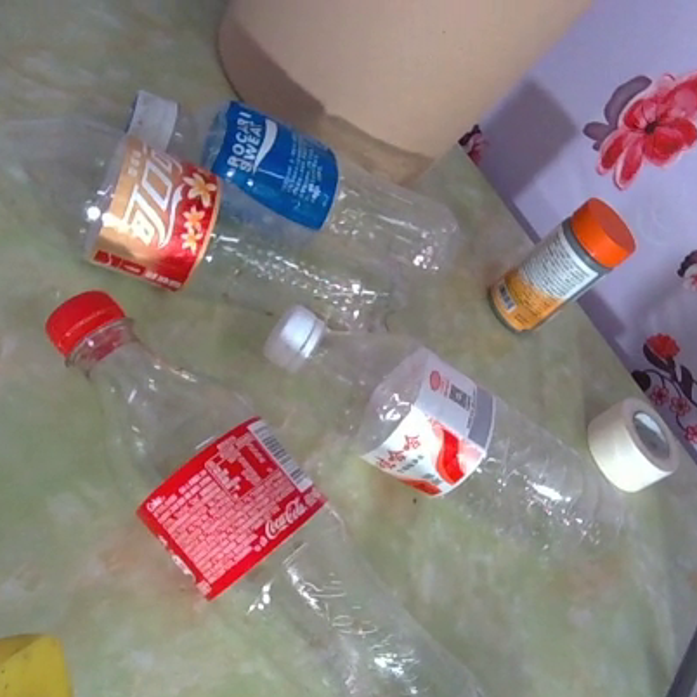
Which thirds line could the orange-capped vial reach without crossing the centre of the frame: left or right?
1: left
2: right
2: right
If every pixel's x were replaced by width minus x, which side would the tape roll land on, right or left?
1: right
2: left
2: left
If the tape roll slid sideways at a constant speed, which way, right or left, would get it out of the photo later?
1: left
2: right
1: left
